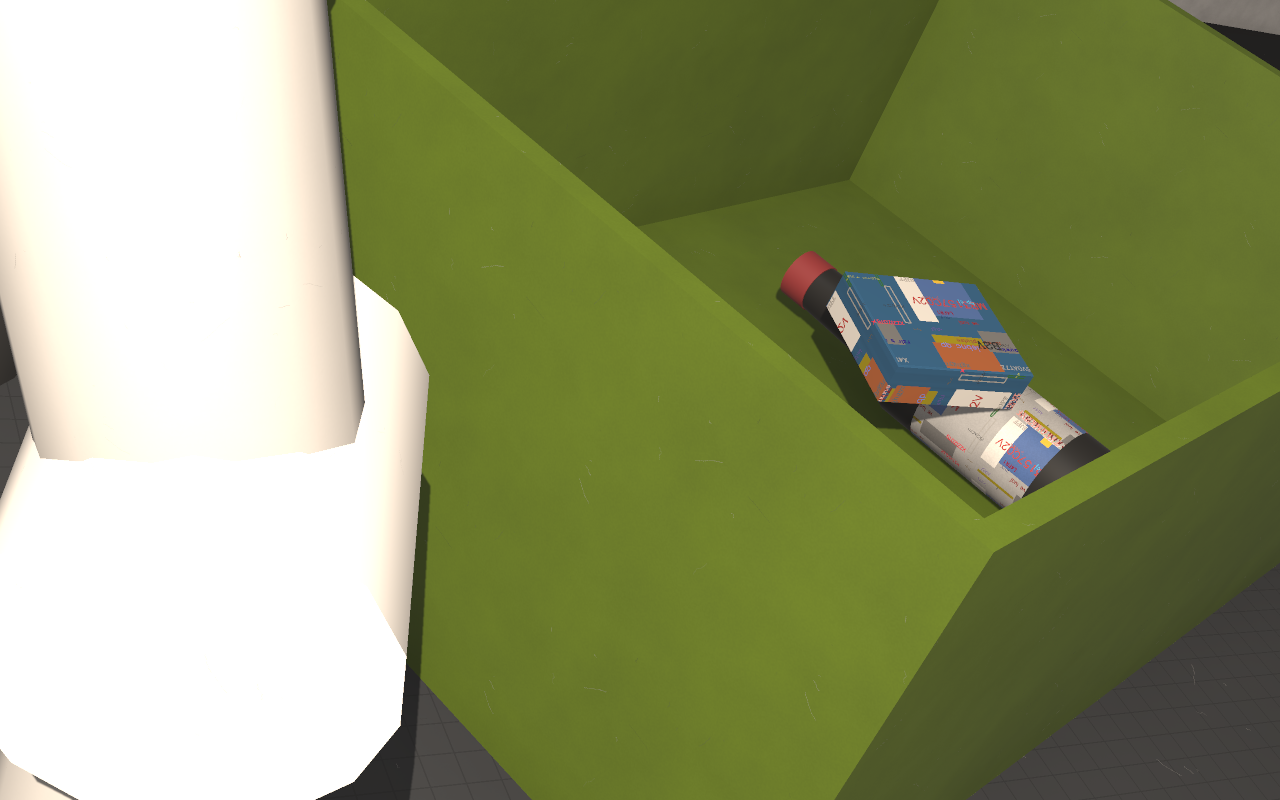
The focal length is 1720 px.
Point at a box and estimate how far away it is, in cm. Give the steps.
Position in the image: (928, 342)
Edge pixels: (842, 334), (1017, 351)
Span in the image = sqrt((1017 - 842)^2 + (351 - 334)^2) = 176 px
Physical span ≈ 9.3 cm
Distance = focal length * physical span / span in the image = 1720 * 9.3 / 176 = 90.9 cm
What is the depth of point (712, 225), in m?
1.075
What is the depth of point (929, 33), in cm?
113.8
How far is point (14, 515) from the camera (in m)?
0.377
